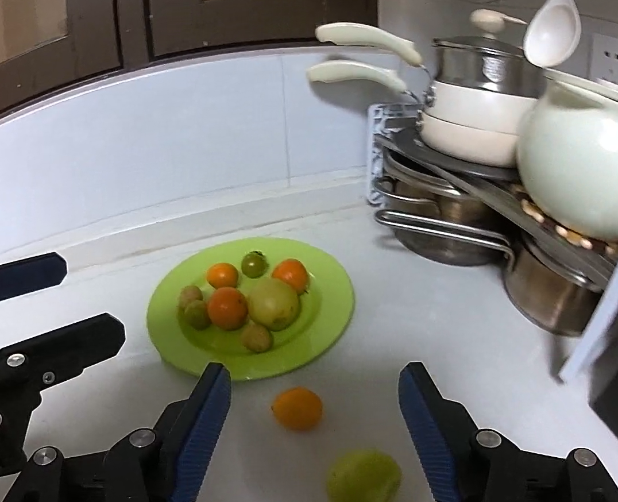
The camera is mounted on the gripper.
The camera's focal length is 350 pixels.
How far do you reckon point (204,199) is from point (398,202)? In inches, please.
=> 10.7 in.
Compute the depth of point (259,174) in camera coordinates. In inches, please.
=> 20.0 in.
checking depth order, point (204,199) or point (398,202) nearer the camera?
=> Point (398,202).
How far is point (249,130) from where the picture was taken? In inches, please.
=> 18.4 in.
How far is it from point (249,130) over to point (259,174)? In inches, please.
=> 2.8 in.
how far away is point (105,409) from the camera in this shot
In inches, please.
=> 10.4 in.
